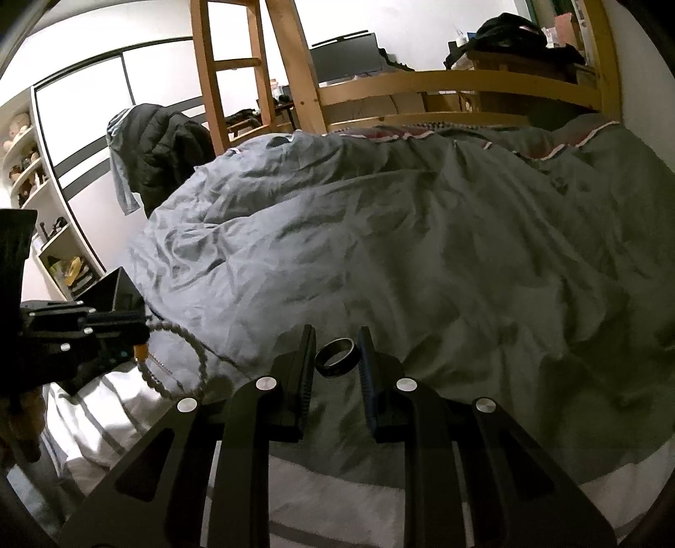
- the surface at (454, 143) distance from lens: 14.5 inches.
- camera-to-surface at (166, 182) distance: 43.5 inches.
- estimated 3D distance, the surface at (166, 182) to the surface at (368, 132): 47.3 inches.
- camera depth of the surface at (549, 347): 4.5 inches.
